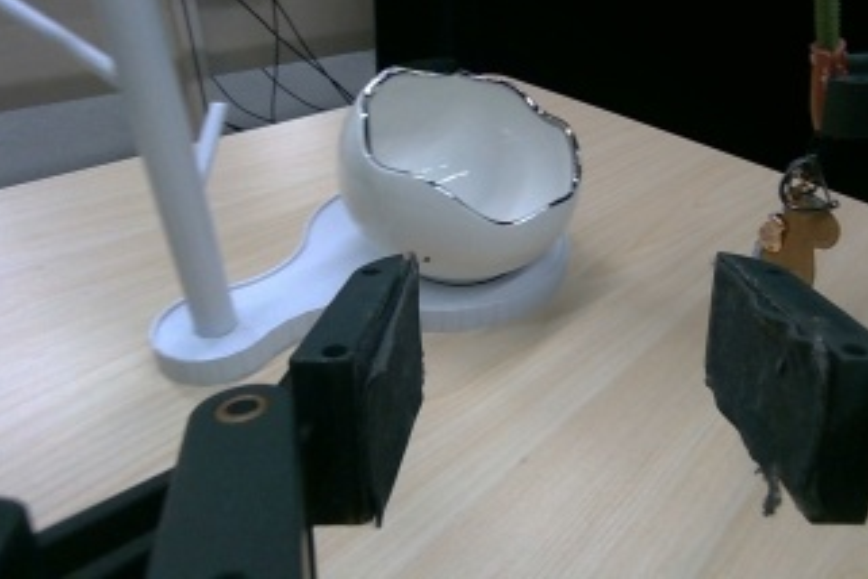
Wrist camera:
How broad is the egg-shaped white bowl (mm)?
About 128 millimetres.
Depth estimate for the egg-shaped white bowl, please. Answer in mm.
Roughly 376 millimetres.
